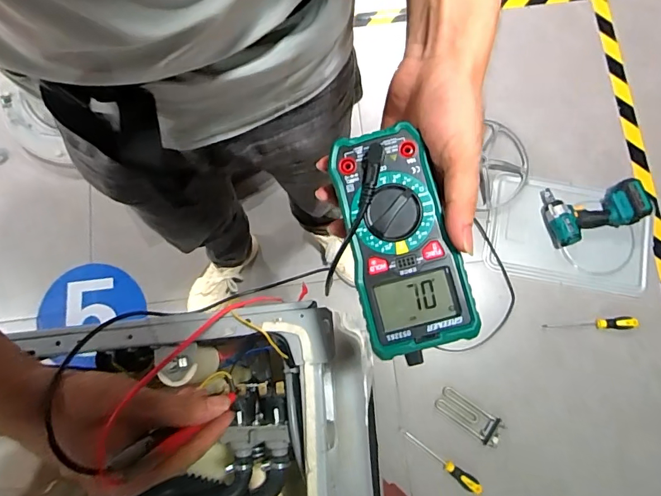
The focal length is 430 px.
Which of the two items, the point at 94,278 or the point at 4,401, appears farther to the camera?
the point at 94,278

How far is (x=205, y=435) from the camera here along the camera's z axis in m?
0.317

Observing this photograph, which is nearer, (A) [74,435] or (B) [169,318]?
(A) [74,435]

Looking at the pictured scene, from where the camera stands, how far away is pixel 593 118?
121.3 centimetres

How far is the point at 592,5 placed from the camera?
4.070 feet

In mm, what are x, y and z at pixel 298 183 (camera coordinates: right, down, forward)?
(-44, -92, 620)

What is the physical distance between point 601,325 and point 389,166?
3.557ft

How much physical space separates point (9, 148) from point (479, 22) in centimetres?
147.8

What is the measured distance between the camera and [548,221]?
3.694ft

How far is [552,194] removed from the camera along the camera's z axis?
1.124m

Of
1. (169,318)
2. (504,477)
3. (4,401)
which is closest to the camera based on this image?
(4,401)

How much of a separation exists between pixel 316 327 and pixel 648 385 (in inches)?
44.03

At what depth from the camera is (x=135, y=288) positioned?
1220 mm

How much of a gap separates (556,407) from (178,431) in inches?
43.19

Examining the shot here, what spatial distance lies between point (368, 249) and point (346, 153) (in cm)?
6.1

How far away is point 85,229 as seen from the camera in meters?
1.242

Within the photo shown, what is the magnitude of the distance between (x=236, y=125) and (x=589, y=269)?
42.30 inches

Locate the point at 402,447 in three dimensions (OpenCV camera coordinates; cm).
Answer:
(18.5, 50.9, 109.1)

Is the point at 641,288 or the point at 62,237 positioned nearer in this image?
the point at 641,288

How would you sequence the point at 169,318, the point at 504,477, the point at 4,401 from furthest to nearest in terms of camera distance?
the point at 504,477 → the point at 169,318 → the point at 4,401

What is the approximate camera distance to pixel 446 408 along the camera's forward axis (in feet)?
3.573

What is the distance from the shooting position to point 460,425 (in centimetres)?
107.5

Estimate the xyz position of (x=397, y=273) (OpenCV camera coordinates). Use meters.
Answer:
(0.041, 0.015, 0.256)
